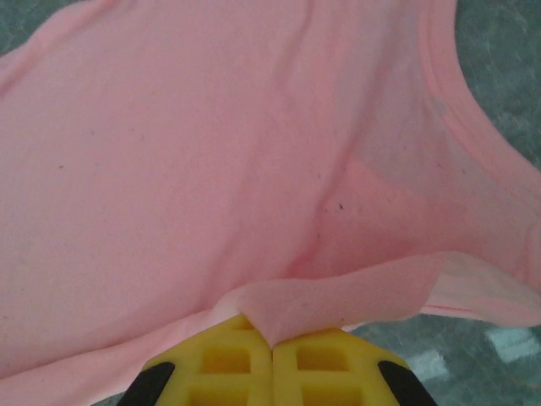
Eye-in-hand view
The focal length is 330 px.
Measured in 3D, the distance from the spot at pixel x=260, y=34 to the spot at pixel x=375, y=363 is 0.25 meters.
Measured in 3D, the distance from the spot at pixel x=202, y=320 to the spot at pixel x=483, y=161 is 0.23 meters.
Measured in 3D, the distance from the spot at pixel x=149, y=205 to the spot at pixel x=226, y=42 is 0.15 meters.
